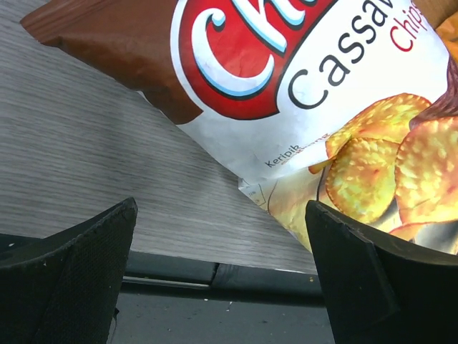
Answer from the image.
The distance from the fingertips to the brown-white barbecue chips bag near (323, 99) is 7.2 cm.
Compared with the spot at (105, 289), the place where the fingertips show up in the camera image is higher.
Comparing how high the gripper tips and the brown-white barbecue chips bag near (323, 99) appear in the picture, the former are lower.
